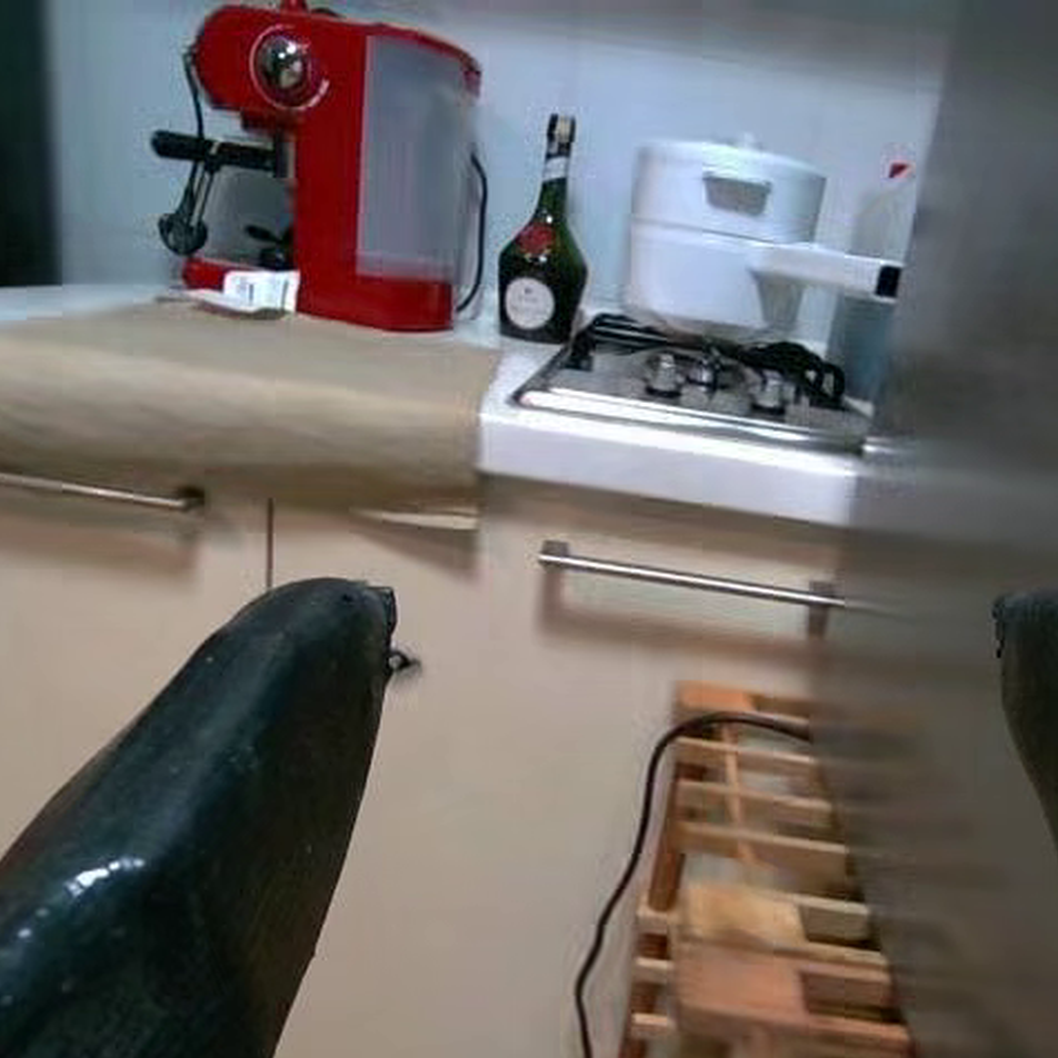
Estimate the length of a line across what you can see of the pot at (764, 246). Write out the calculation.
Actual span ≈ 16.0 cm
Endpoints: (752, 338), (777, 157)
Span in pixels = √((777 - 752)² + (338 - 157)²) = 183 px
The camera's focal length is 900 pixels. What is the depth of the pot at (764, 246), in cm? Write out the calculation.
Depth = focal length × actual span / span in pixels = 900 × 16.0 / 183 = 78.7 cm
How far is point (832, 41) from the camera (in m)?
0.956
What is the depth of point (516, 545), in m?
0.589
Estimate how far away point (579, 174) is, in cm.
101.5
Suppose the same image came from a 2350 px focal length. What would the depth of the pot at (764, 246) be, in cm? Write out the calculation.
Depth = focal length × actual span / span in pixels = 2350 × 16.0 / 183 = 205.5 cm
